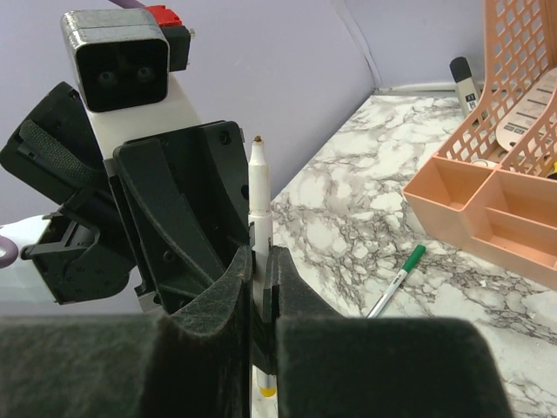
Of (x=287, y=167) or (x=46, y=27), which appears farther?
(x=287, y=167)

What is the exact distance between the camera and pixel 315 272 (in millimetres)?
542

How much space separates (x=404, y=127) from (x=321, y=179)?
18.6 cm

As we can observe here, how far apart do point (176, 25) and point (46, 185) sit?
143 millimetres

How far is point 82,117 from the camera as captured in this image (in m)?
0.22

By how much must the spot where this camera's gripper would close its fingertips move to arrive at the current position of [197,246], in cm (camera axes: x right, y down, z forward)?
(-3.2, -0.2, 1.1)

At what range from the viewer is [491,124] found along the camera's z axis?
0.46 m

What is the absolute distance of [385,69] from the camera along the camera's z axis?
77.0cm

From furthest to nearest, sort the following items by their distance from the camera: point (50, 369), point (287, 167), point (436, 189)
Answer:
point (287, 167)
point (436, 189)
point (50, 369)

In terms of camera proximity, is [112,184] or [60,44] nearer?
[112,184]

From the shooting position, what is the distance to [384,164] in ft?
2.01

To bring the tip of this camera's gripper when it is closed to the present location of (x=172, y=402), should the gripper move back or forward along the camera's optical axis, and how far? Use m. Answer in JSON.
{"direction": "back", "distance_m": 0.114}

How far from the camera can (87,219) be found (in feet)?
0.82

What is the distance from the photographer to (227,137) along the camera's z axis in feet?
0.62

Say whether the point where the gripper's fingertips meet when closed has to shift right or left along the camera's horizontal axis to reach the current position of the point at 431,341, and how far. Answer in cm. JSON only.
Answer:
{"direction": "right", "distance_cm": 2.1}

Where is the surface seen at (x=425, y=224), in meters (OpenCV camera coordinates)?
(0.188, 0.018, 0.444)

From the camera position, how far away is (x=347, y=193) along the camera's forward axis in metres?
0.62

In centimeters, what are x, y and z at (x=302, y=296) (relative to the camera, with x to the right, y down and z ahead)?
(0.6, 2.2, 9.0)

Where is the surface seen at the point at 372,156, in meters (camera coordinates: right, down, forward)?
(0.175, -0.103, 0.650)

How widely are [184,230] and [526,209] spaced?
37.4 centimetres

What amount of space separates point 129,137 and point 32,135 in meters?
0.08

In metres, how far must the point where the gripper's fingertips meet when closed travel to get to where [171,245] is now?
0.05

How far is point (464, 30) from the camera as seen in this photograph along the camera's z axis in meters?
0.56

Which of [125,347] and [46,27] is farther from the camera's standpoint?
[46,27]

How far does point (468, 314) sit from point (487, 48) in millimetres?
315

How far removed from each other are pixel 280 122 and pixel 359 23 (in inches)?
10.54

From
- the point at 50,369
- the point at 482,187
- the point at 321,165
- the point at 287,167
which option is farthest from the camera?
the point at 287,167
